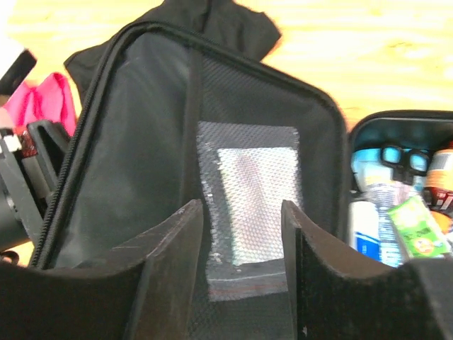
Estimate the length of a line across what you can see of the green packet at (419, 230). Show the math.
True size ≈ 4.0 cm
Endpoints: (400, 242), (435, 221)
Size in the image = √((435 - 400)² + (242 - 221)²) = 41 px
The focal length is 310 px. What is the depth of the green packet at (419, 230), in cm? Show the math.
Depth = focal length × true size / size in the image = 310 × 4.0 / 41 = 30.2 cm
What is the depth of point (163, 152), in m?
0.208
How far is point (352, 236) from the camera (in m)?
0.310
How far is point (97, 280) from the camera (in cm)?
4.9
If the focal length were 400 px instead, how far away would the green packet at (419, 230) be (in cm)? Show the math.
Depth = focal length × true size / size in the image = 400 × 4.0 / 41 = 39.0 cm
